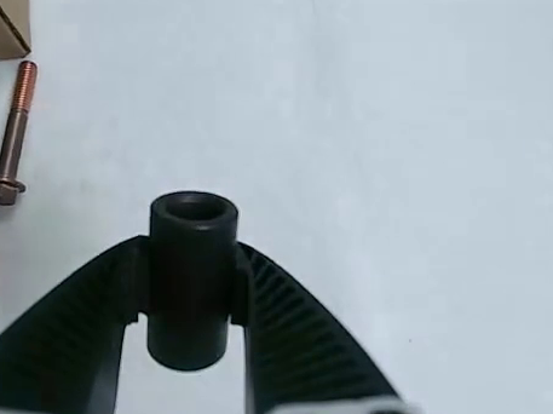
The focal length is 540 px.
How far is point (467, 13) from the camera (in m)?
0.281
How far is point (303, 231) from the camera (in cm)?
25.7
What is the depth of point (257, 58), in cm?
28.1
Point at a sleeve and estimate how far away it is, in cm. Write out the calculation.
Pixel: (191, 281)
Endpoints: (188, 371), (196, 192)
Apparent size = sqrt((196 - 188)^2 + (371 - 192)^2) = 179 px
Real size ≈ 4.4 cm
Distance from the camera = focal length * real size / apparent size = 540 * 4.4 / 179 = 13.3 cm
